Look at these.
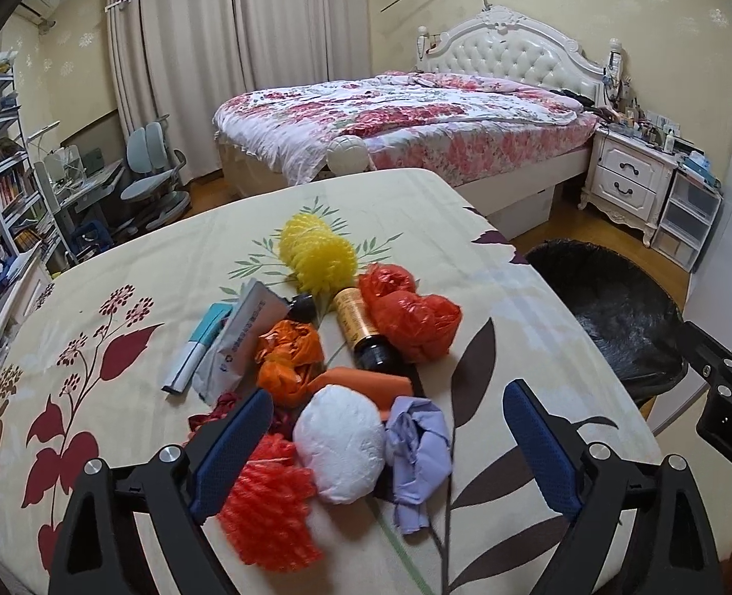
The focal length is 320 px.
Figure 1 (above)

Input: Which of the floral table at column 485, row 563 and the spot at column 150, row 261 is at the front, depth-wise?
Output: the floral table at column 485, row 563
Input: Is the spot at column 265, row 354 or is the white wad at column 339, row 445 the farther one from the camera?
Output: the spot at column 265, row 354
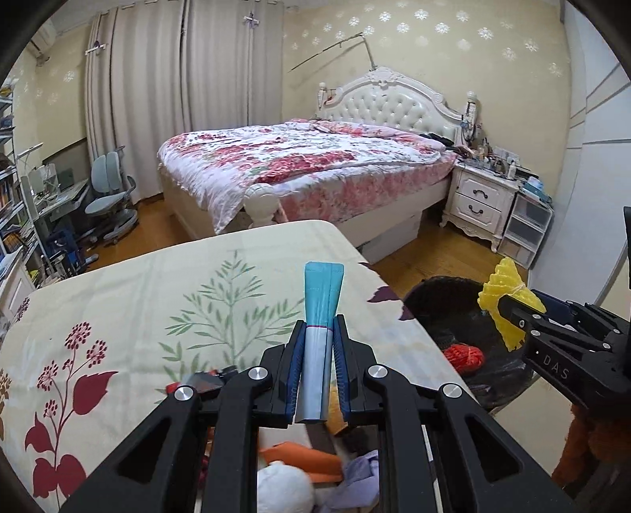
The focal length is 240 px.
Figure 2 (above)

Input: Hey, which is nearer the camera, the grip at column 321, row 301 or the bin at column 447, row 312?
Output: the grip
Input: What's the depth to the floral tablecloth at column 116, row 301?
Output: about 27 cm
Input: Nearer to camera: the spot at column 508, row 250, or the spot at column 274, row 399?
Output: the spot at column 274, row 399
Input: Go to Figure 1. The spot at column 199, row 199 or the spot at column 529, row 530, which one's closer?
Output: the spot at column 529, row 530
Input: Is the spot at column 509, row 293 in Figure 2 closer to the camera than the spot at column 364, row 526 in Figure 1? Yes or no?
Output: no
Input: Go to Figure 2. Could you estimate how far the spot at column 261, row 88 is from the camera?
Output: about 260 cm
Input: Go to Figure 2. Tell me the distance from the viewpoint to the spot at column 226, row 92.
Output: about 233 cm
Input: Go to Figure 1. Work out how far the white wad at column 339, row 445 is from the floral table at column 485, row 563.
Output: about 10 cm
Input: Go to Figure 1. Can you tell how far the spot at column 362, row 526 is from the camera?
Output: about 13 cm
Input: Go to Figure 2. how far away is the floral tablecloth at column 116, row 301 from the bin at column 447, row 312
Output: about 61 cm
